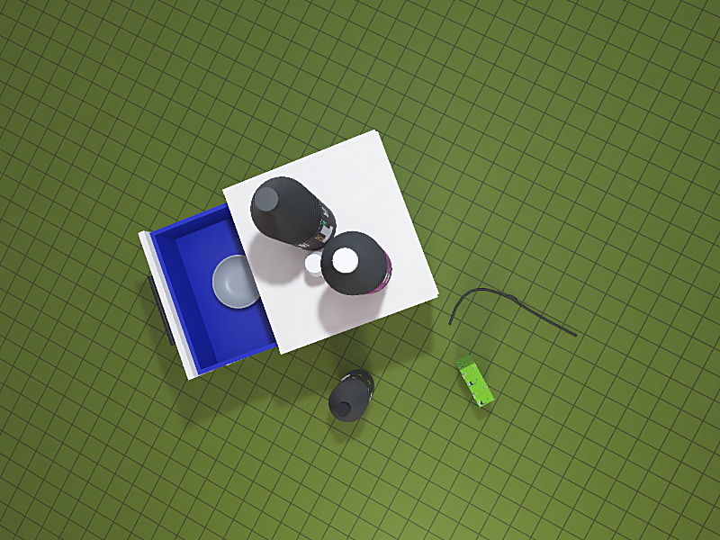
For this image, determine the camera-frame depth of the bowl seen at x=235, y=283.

It's about 3.8 ft away.

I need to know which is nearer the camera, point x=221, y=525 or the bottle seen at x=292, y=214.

The closer one is the bottle seen at x=292, y=214.

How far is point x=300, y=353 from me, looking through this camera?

5.1 ft or so.

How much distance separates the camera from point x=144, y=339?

Around 5.3 ft.

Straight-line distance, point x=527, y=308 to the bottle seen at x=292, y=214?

About 3.0 ft apart.

